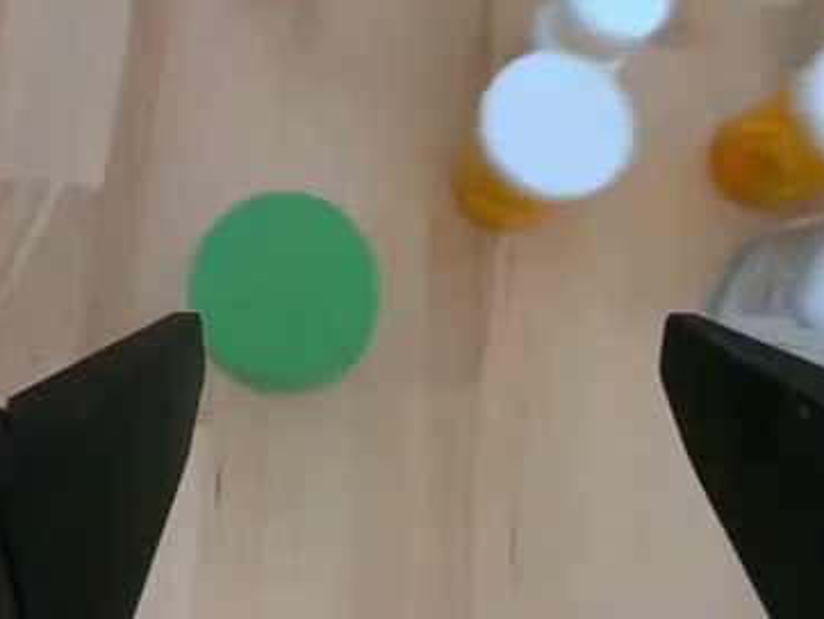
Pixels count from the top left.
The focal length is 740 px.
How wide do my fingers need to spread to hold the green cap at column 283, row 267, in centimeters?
Approx. 4.2 cm.

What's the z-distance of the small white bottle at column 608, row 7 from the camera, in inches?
Approx. 8.8 in.

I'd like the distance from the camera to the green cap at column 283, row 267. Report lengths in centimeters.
Approx. 16.7 cm.

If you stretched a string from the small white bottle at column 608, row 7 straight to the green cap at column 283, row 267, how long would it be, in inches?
Approx. 5.1 in.

